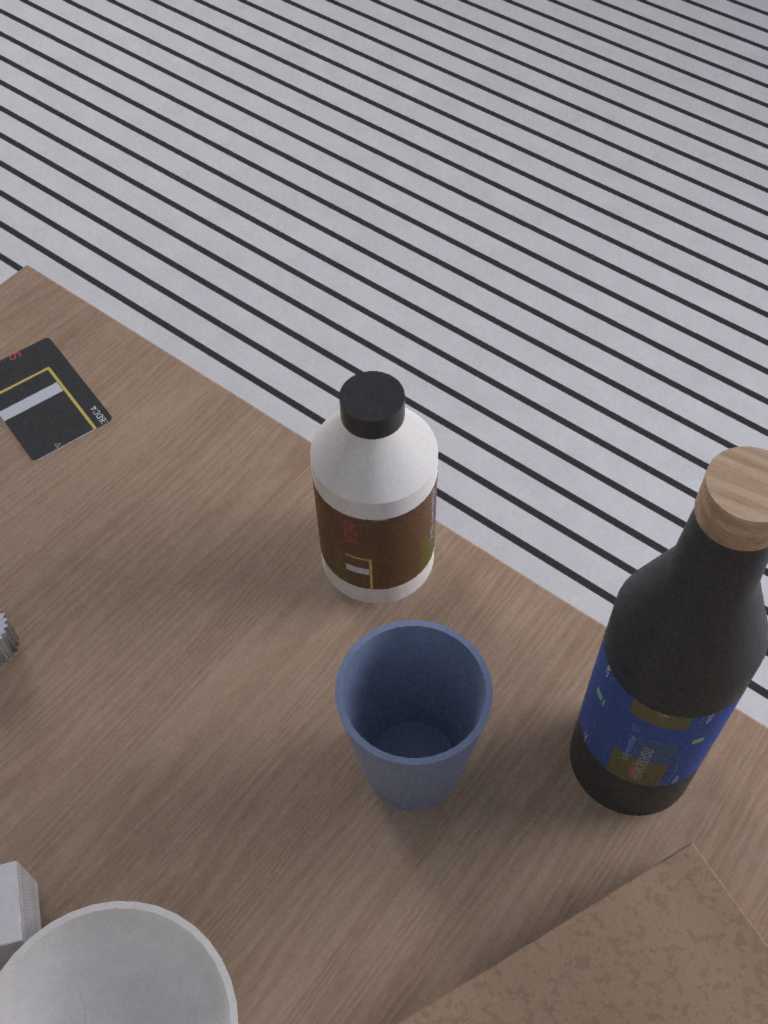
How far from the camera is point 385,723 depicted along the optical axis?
0.544 m

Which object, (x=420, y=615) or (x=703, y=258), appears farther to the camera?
(x=703, y=258)

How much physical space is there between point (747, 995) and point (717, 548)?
0.213 m

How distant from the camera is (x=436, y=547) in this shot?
61.4 centimetres

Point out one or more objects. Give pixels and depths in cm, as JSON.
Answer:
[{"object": "card", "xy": [46, 400], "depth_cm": 67.8}, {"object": "cup", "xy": [413, 709], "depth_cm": 54.2}]

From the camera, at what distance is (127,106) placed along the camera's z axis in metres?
2.035

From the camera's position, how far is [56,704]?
0.564 metres

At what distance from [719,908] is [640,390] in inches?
48.44

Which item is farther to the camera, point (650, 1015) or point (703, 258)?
point (703, 258)

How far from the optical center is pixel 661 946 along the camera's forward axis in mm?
466

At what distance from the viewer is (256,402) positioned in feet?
5.343

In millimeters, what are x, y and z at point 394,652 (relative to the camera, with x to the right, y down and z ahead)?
(5, 64, 503)

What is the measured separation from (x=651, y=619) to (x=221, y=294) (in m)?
1.449

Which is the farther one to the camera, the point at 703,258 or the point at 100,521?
the point at 703,258

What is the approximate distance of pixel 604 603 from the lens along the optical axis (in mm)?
1428

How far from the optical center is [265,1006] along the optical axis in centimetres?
48.1

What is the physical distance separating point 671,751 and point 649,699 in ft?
0.145

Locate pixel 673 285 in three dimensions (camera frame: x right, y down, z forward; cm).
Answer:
(46.2, -36.1, 175.2)
